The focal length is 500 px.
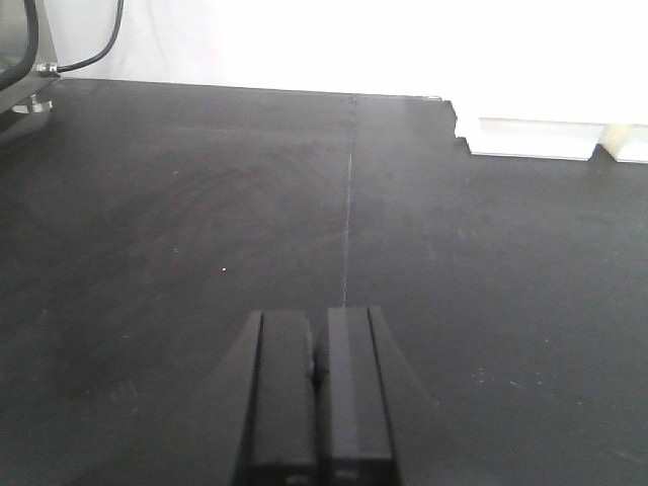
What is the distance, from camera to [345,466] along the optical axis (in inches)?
2.83

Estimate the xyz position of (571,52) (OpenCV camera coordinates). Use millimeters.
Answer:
(336, -220, 658)

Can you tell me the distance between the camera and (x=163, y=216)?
1.481ft

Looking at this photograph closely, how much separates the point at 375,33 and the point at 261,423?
710mm

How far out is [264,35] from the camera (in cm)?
73.2

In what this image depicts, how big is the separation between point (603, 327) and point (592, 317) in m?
0.010

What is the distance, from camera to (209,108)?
2.253 ft

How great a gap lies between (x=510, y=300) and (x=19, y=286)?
1.165 ft

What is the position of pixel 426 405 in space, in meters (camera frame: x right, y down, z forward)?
(0.018, 0.029, 0.081)

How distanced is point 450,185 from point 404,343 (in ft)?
0.758

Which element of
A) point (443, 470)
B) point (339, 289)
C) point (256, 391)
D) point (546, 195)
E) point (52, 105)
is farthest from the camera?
point (52, 105)

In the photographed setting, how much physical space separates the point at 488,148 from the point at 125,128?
0.434 m

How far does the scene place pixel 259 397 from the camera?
85mm

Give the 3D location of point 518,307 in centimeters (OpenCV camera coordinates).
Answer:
(14.6, 6.1, 35.8)

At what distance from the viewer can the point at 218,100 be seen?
716 millimetres

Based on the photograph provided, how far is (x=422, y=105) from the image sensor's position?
713 millimetres

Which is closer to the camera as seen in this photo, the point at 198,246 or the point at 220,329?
the point at 220,329

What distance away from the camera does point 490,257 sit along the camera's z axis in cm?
40.7

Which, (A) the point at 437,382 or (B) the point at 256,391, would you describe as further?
(A) the point at 437,382

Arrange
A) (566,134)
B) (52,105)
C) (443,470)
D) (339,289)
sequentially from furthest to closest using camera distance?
(52,105) > (566,134) > (339,289) > (443,470)

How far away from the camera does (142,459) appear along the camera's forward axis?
2.65 inches

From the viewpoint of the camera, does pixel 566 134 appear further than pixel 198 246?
Yes

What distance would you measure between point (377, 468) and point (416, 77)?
73.1 cm
